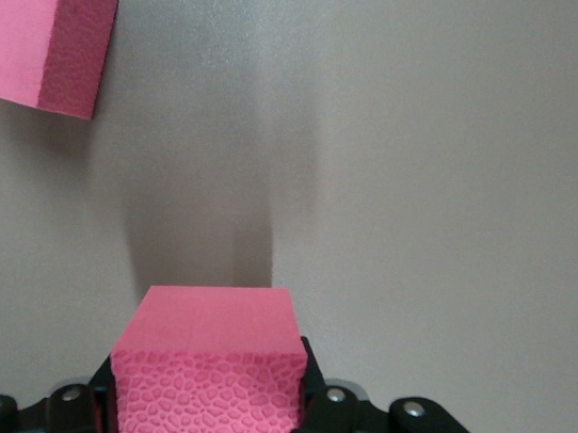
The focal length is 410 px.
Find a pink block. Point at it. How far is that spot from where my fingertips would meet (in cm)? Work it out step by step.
Where the fingertips would meet: pixel (214, 371), depth ≈ 16.4 cm
Pink block: pixel (209, 359), depth ≈ 12.2 cm
Ahead = object depth - fingertip depth = 12.2 - 16.4 = -4.2 cm
Right of the fingertips ≈ 0.1 cm
Down from the fingertips ≈ -1.9 cm
Straight-line distance = √(ahead² + right² + down²) = √((-4.2)² + 0.1² + (-1.9)²) = 4.6 cm
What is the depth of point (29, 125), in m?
0.193
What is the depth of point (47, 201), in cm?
19.8
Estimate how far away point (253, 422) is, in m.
0.126
